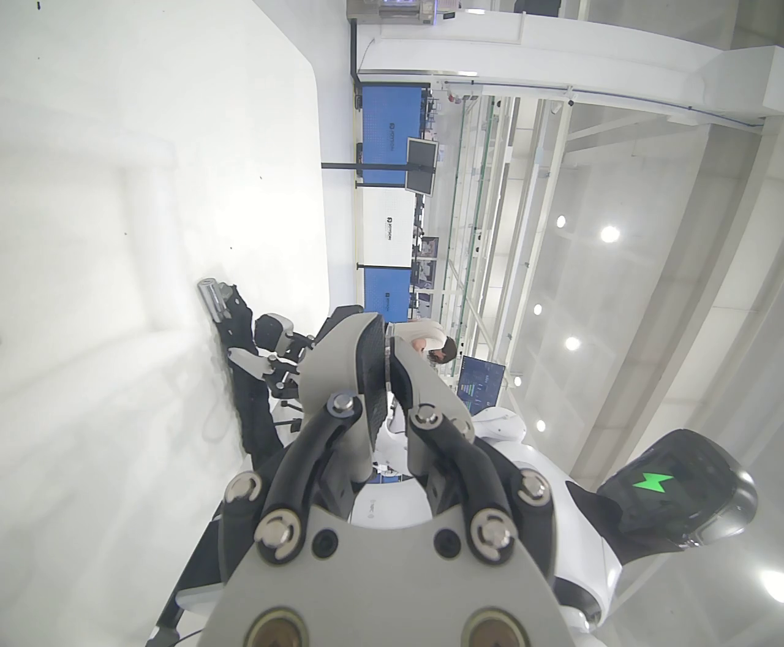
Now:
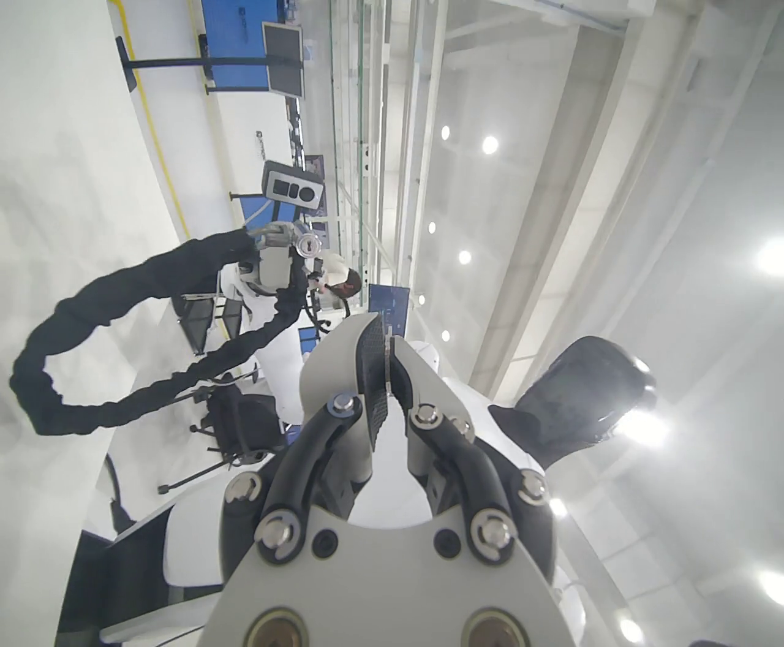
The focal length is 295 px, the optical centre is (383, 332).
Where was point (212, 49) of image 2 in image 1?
[365, 155]
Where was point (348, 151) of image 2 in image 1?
[462, 235]
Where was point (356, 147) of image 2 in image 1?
[470, 232]
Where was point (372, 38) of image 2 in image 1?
[496, 142]
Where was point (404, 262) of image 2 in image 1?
[503, 340]
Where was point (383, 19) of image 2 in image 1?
[509, 127]
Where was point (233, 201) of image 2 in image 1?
[358, 269]
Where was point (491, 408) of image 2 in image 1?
[569, 484]
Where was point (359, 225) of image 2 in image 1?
[462, 299]
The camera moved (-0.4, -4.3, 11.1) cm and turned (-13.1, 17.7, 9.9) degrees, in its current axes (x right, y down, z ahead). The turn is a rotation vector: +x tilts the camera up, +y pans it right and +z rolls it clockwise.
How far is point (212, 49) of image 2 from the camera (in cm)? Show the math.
Same point in image 1: (365, 155)
Lens distortion: too large to triangulate
Depth by eye ≈ 274.1 cm
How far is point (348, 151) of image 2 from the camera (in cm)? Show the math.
Same point in image 1: (462, 235)
Lens distortion: small
With the camera's turn undone = (462, 235) rotated by (13.1, -17.7, -9.9) degrees = (347, 151)
Shift in x = 347 - 348 = -1 px, too small to triangulate
Depth by eye ≈ 468.1 cm
